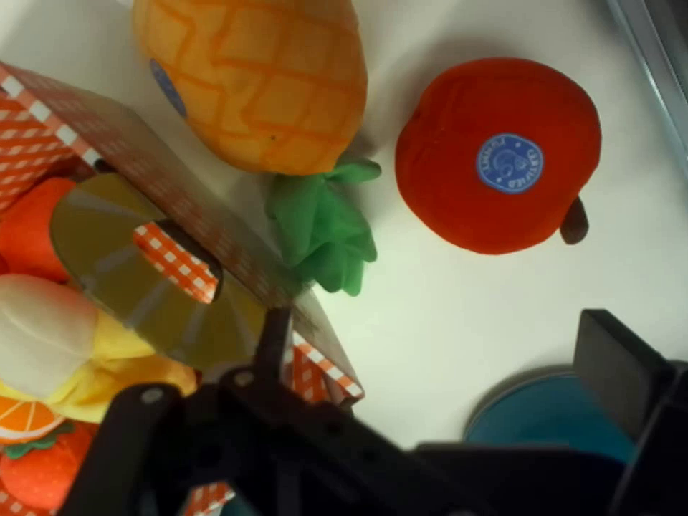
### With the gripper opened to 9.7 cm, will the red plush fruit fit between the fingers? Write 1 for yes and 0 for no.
1

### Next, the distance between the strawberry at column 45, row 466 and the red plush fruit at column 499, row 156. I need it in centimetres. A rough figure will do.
30

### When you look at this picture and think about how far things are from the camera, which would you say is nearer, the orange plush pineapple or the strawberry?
orange plush pineapple

